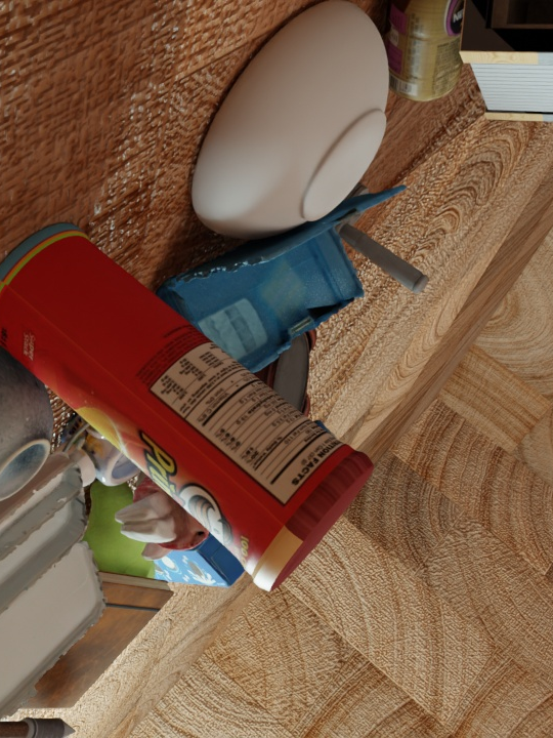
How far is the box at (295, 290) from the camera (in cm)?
72.6
